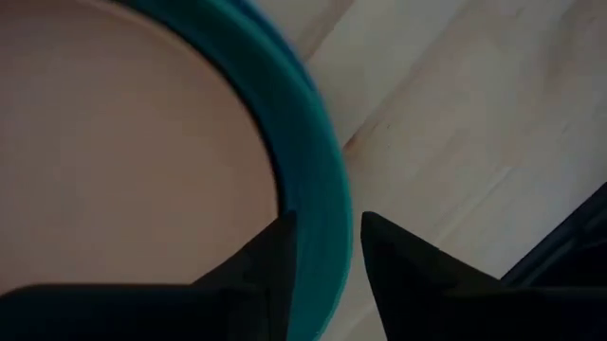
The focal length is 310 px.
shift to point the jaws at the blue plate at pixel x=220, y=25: left: 2 in and up: 3 in
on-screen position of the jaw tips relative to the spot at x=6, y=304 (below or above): above
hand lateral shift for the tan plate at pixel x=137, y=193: left: 4 in
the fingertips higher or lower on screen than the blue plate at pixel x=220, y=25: lower
